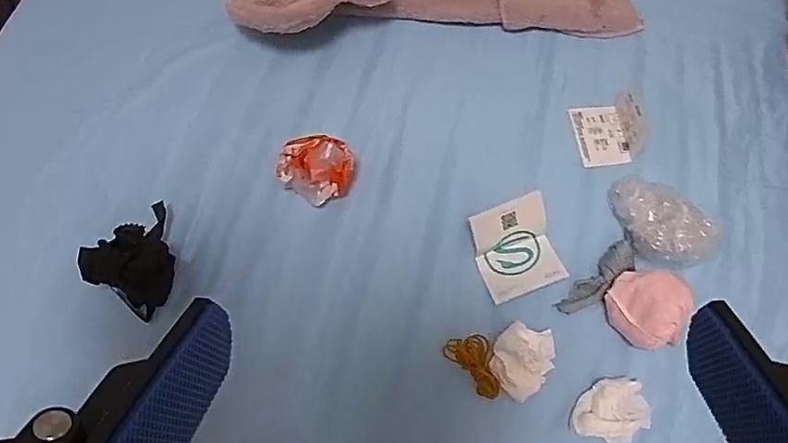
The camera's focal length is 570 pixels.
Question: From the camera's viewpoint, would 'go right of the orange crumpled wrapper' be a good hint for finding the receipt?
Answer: yes

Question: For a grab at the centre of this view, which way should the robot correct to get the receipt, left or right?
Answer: right

